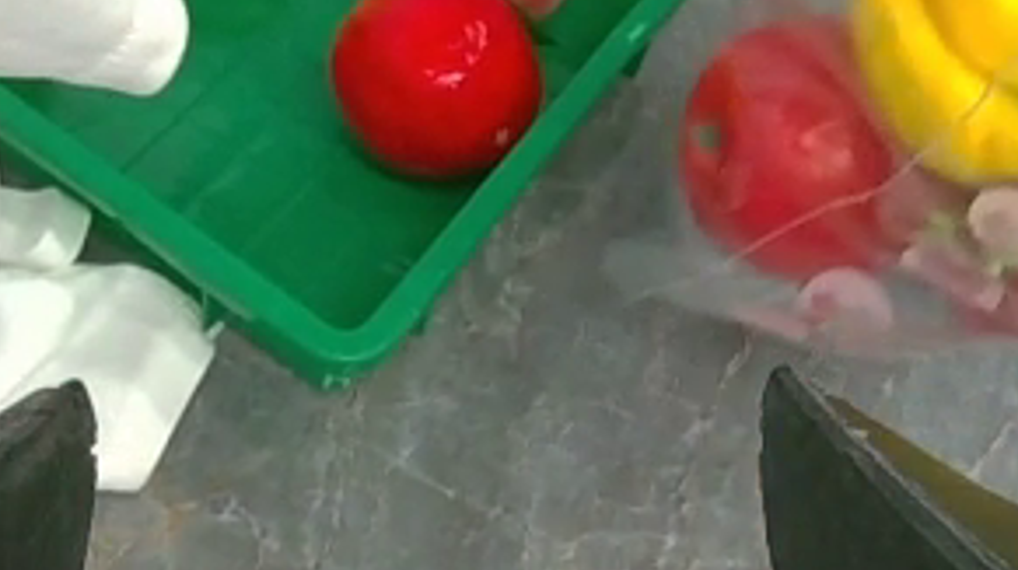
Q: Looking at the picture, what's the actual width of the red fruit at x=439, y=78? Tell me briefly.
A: Around 0.073 m, I'd say.
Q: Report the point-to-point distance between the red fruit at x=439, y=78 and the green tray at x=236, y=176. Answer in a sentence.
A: That's roughly 0.094 m.
